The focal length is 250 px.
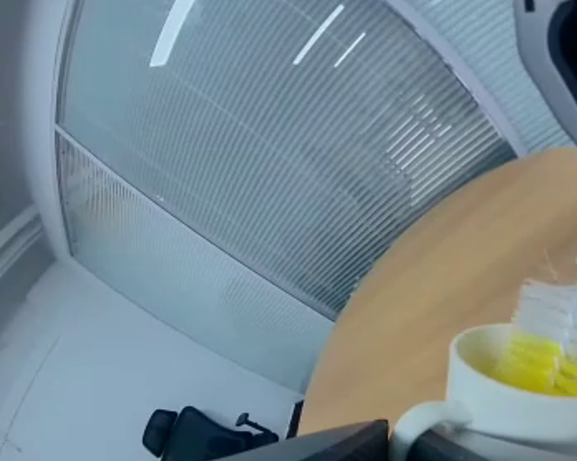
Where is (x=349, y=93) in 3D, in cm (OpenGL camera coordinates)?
(14.6, 40.1, -71.4)

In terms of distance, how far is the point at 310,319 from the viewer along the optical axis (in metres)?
1.258

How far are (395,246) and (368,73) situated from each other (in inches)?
20.66

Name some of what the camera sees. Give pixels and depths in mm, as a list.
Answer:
- cup [543, 402]: 39 mm

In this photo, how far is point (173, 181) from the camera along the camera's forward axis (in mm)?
1133

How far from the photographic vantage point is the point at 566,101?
0.081 m

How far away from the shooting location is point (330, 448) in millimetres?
61

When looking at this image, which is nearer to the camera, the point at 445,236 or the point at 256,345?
the point at 445,236

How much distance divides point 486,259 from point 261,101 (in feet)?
2.581

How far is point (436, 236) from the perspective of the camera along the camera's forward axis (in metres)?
0.574

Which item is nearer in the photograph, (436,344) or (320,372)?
(436,344)

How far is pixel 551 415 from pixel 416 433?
0.051 m

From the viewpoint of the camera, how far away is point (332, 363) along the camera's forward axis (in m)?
0.624

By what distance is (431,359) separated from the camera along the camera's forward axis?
1.033 feet

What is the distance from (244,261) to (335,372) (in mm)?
743

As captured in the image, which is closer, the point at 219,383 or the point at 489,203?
the point at 489,203

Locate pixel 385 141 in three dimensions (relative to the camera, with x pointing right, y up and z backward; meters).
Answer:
(0.271, 0.280, -0.734)

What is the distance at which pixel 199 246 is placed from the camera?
1.255 m
